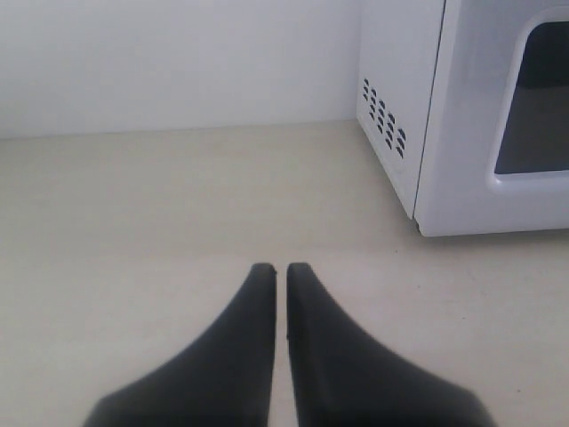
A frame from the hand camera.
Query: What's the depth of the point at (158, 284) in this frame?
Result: Around 381 mm.
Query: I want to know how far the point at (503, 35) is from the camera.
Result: Around 305 mm.
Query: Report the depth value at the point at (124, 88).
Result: Close to 619 mm.
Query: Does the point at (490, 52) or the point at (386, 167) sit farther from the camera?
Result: The point at (386, 167) sits farther back.
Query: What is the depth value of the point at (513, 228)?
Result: Roughly 393 mm from the viewpoint.
